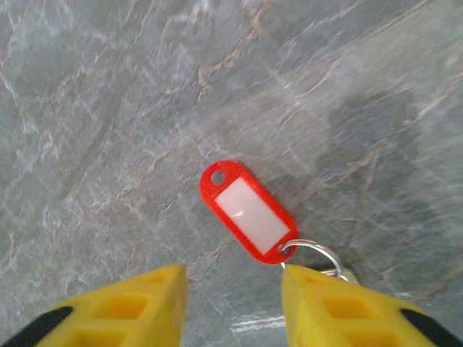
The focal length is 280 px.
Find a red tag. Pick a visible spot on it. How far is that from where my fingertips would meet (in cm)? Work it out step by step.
Where the fingertips would meet: pixel (235, 277), depth ≈ 9.3 cm
Red tag: pixel (257, 220), depth ≈ 11.4 cm
Ahead = object depth - fingertip depth = 11.4 - 9.3 = 2.1 cm
Right of the fingertips ≈ 0.9 cm
Down from the fingertips ≈ -1.5 cm
Distance = sqrt(ahead^2 + right^2 + down^2) = sqrt(2.1^2 + 0.9^2 + (-1.5)^2) = 2.7 cm
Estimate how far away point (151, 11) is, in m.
0.13
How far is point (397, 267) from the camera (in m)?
0.10
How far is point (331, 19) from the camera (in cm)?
9.7
